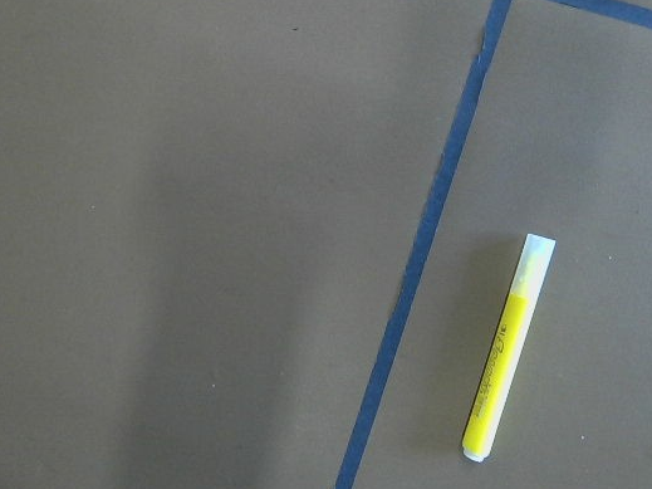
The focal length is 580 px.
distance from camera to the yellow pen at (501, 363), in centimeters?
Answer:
33.2
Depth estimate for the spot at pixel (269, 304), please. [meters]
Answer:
0.349
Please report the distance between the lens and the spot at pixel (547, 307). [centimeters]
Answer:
33.7
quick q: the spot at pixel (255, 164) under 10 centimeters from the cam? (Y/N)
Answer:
N
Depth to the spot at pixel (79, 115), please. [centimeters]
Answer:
35.0
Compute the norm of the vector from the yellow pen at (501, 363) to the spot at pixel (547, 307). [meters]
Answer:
0.042
